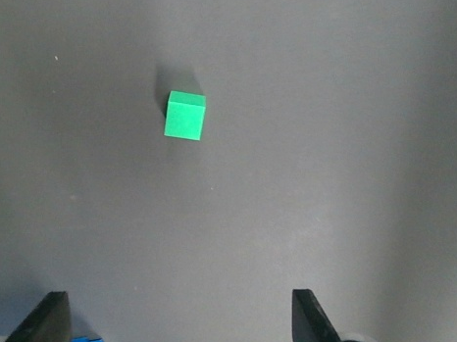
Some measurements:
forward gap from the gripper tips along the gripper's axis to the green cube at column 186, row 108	204 millimetres.
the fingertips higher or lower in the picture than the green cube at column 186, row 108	Lower.
